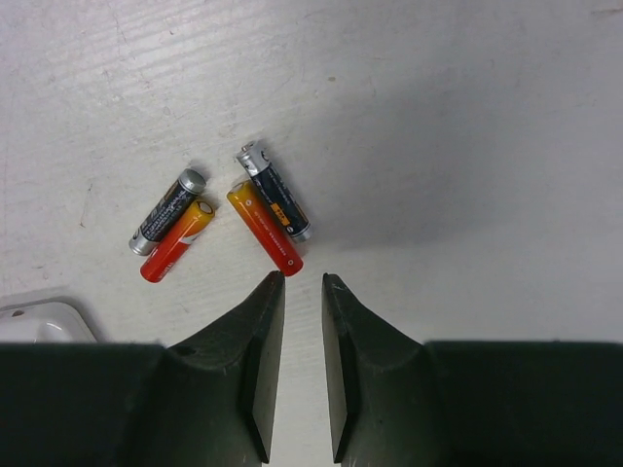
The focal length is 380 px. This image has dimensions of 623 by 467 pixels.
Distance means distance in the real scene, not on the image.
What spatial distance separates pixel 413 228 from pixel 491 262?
4.0 centimetres

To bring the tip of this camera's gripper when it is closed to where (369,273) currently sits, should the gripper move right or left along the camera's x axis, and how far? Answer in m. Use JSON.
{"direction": "right", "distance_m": 0.030}

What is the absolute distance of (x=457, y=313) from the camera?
0.18 metres

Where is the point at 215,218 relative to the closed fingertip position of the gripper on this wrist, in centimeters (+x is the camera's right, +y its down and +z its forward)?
(-3.6, -2.4, 0.9)

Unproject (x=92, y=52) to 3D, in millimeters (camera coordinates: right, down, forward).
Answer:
(-74, -61, 129)

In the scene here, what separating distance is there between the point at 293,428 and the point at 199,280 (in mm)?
114

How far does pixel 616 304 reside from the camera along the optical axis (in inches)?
7.06

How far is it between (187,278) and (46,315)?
0.07 meters

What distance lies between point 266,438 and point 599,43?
0.16 m

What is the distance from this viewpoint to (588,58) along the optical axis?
12.9 cm

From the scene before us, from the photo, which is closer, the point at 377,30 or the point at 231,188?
the point at 377,30

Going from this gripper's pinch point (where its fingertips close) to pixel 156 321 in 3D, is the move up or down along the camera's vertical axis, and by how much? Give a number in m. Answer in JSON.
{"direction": "down", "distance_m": 0.025}

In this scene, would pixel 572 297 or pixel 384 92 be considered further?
pixel 572 297

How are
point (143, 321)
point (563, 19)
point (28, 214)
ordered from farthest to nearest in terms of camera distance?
point (143, 321) > point (28, 214) > point (563, 19)

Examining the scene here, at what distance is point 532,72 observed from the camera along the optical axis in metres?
0.13

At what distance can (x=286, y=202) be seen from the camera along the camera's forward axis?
14.6 centimetres

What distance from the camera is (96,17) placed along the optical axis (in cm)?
12.4

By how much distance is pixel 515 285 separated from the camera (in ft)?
0.57

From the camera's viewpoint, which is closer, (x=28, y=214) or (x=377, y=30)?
(x=377, y=30)

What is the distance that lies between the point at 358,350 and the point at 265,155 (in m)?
0.09

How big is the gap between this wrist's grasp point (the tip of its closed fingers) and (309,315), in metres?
0.04

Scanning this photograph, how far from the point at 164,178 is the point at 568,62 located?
15.2 cm

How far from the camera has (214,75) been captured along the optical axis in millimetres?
132

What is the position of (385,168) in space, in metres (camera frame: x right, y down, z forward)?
(0.030, -0.024, 0.148)

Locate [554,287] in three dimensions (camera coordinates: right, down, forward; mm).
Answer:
(113, 25, 175)

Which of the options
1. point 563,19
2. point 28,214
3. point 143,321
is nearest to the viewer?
point 563,19

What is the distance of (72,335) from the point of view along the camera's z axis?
6.92 inches
